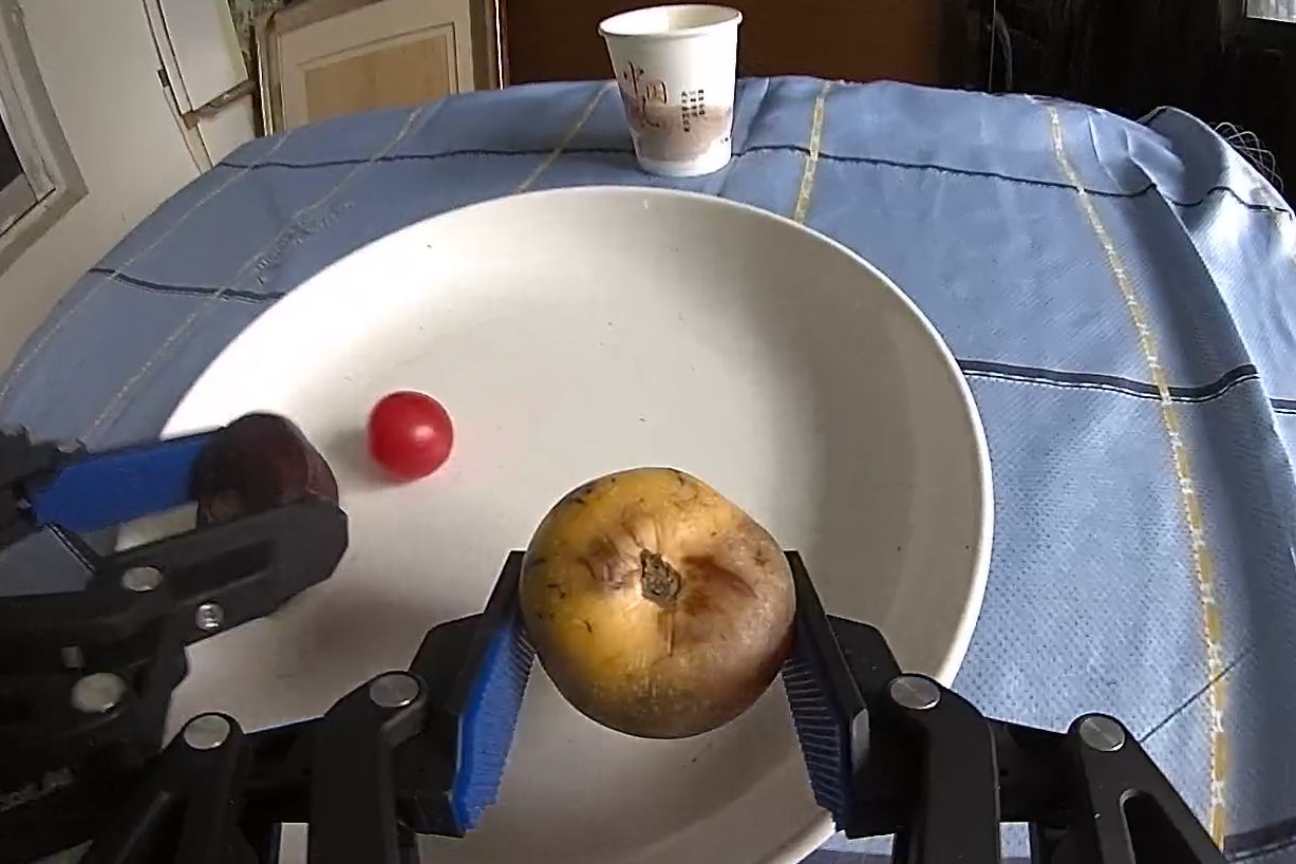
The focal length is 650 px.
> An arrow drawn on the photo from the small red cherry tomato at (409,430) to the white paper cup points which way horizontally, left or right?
right
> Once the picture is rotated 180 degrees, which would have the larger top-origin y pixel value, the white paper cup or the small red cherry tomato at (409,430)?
the white paper cup
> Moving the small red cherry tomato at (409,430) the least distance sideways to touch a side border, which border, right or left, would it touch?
left
